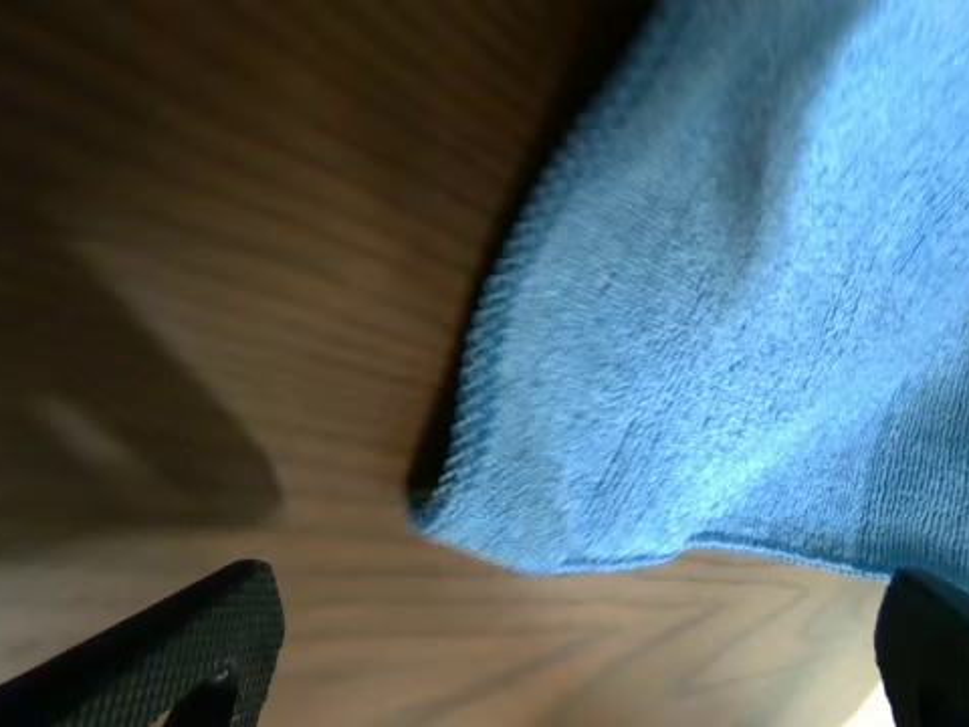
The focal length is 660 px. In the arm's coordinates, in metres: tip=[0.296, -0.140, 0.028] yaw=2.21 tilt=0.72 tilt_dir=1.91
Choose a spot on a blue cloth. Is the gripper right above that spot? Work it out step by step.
Blue cloth: at (838, 356)
Spot straight below the gripper: (449, 469)
Error right in the image ~ 0.120 m
Error up in the image ~ -0.027 m (measured parallel to the ground, though from here the point appears above the landing spot)
Image right, in the arm's axes = (cos(yaw), sin(yaw)) = (cos(2.21), sin(2.21)) = (-0.597, 0.803)
Image up, in the arm's axes = (-sin(yaw), cos(yaw)) = (-0.803, -0.597)
Move = error right * image right + error up * image up = 0.120 * (-0.597, 0.803) + (-0.027) * (-0.803, -0.597) = (-0.050, 0.112) m
Goal = tip + move = (0.296, -0.140) + (-0.050, 0.112) = (0.246, -0.028) m
Distance to move = sqrt((-0.050)**2 + 0.112**2) = 0.123 m
Lined up (within 0.02 m)? 0.123 >= 0.02, so no
